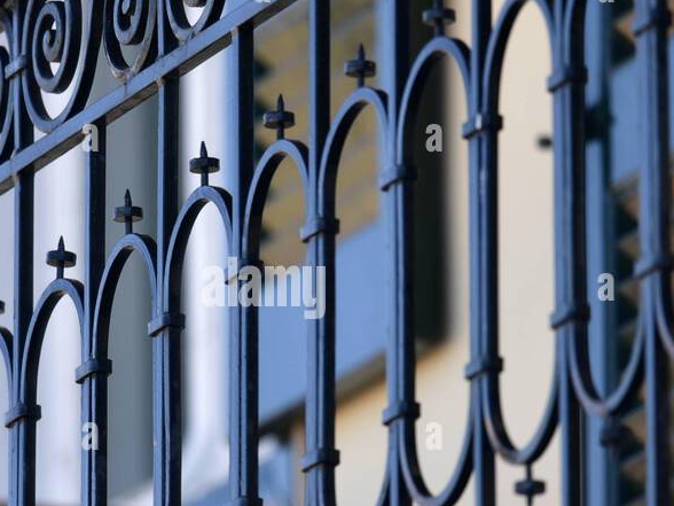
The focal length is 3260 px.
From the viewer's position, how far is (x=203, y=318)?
7.45 metres

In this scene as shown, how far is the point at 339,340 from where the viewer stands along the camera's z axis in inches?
259

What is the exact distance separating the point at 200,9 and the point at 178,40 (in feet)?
0.15

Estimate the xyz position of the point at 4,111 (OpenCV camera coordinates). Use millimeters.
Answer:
(-433, -183, 4232)

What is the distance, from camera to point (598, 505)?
5.62 metres

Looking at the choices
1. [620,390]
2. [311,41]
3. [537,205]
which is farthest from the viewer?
[537,205]

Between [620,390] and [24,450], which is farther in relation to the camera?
[24,450]

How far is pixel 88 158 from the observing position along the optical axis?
4.00m

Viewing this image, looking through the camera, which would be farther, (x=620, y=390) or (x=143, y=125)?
(x=143, y=125)

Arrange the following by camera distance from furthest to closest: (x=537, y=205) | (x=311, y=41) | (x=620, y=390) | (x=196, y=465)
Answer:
(x=196, y=465)
(x=537, y=205)
(x=311, y=41)
(x=620, y=390)

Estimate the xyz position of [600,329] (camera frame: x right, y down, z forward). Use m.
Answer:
(0.46, 0.13, 5.67)

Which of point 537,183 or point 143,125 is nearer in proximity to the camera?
point 537,183

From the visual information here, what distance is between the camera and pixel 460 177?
253 inches

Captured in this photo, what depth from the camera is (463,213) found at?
6.41 meters

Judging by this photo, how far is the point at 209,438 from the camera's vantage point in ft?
24.2

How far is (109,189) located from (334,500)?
4.41 metres

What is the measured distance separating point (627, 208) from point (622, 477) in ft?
1.56

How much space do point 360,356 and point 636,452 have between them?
949 millimetres

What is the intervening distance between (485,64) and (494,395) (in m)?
0.34

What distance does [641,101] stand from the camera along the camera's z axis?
3204 mm

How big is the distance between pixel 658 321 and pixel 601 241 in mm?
2597

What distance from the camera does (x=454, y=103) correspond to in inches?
257

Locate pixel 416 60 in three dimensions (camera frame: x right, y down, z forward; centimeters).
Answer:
(9, -21, 352)
